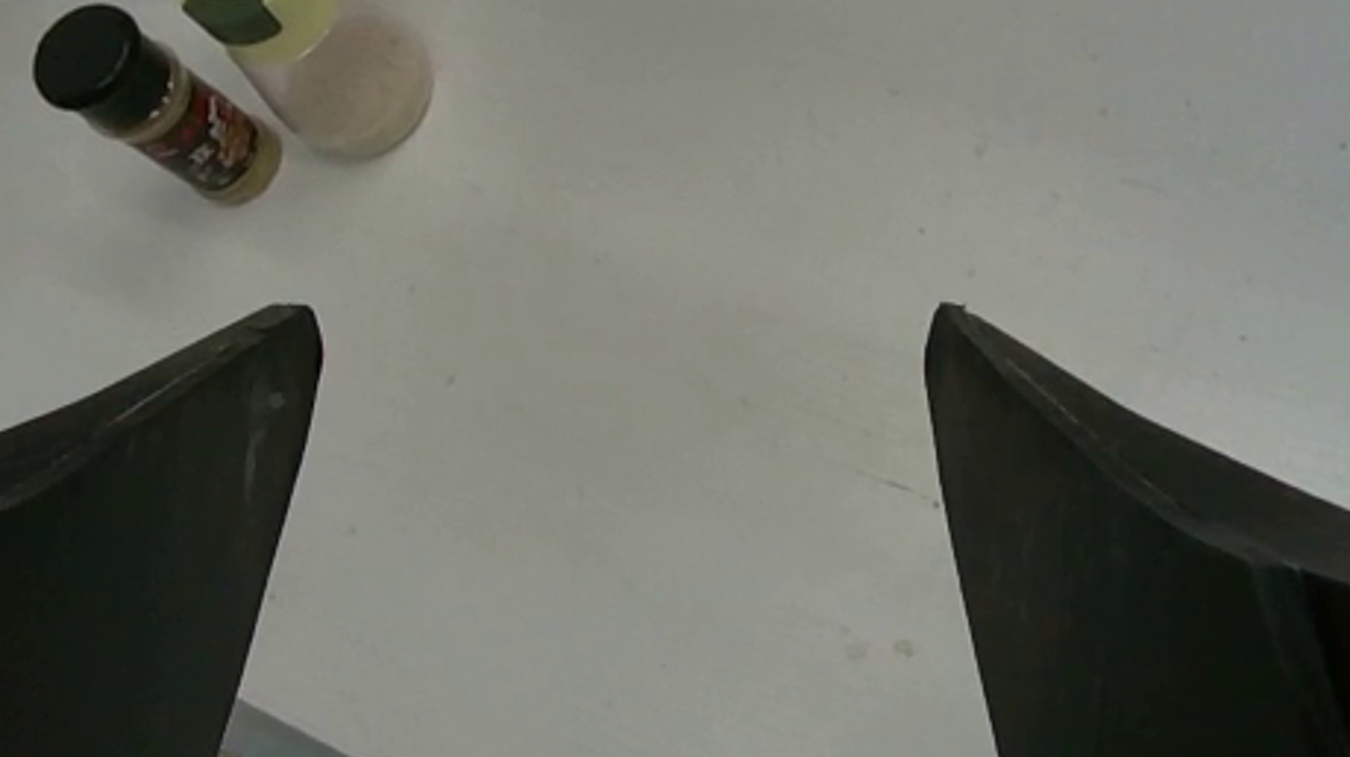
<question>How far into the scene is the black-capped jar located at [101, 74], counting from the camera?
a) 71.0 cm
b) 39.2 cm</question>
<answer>b) 39.2 cm</answer>
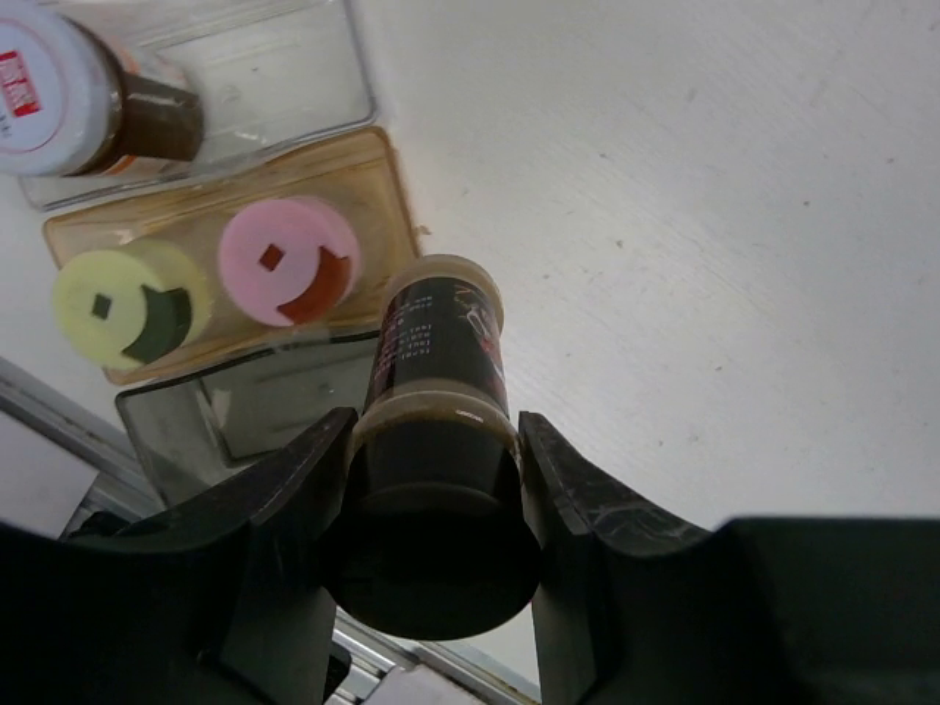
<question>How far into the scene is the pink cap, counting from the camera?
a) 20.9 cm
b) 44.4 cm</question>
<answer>a) 20.9 cm</answer>
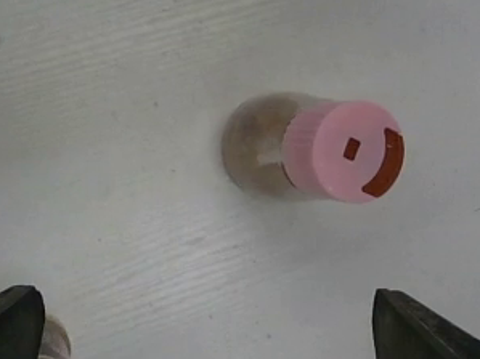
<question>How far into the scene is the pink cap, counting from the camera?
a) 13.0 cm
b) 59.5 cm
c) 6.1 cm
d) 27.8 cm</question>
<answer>d) 27.8 cm</answer>
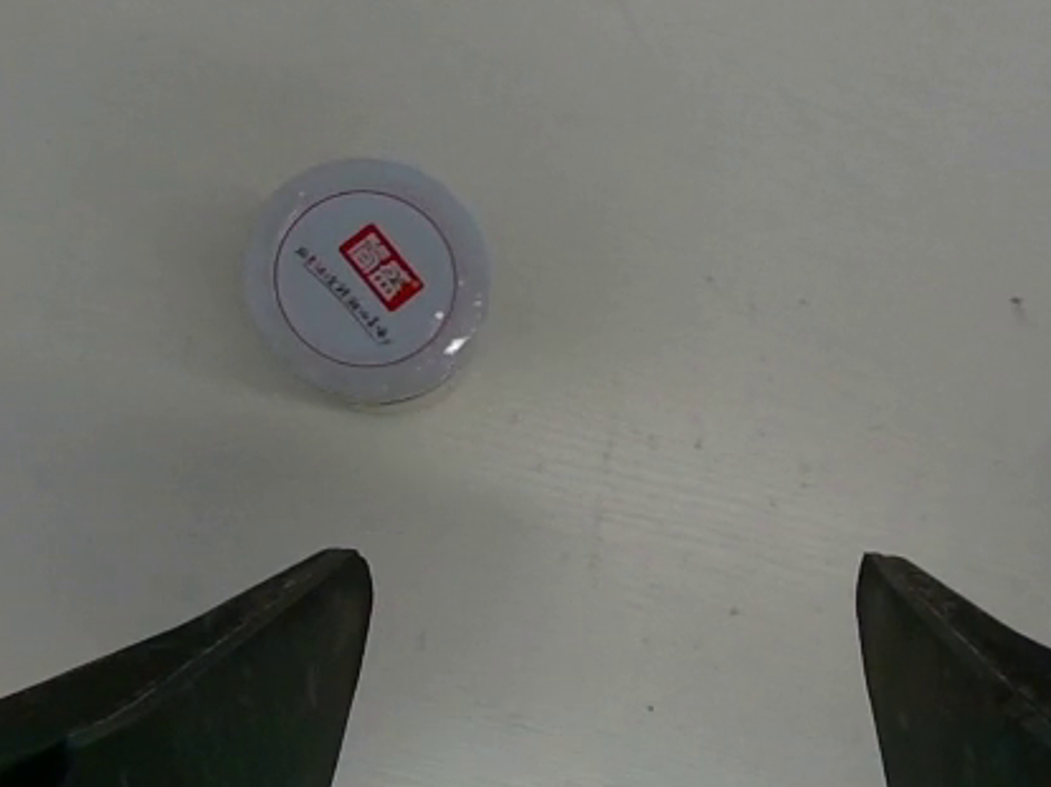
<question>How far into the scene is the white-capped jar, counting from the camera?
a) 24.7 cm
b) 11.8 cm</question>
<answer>a) 24.7 cm</answer>
